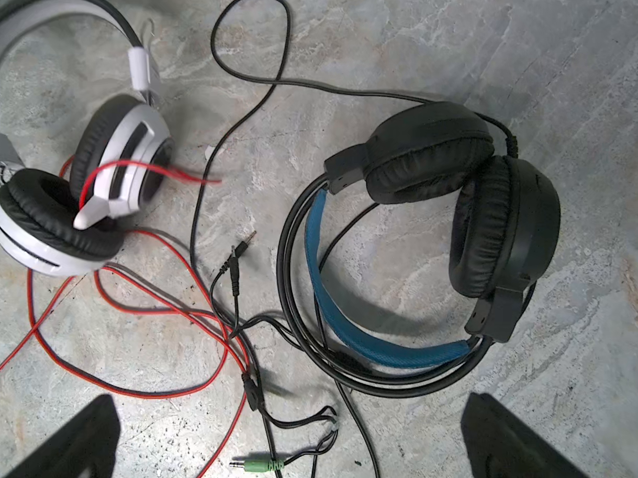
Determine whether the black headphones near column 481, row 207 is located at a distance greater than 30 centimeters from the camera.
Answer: no
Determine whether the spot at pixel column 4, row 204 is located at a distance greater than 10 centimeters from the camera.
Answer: yes
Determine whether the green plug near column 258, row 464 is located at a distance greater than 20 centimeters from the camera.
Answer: yes
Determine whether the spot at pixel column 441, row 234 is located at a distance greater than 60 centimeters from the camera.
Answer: no
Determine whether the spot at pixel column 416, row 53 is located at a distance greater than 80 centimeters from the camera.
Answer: no
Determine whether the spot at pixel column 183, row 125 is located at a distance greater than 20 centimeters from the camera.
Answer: yes
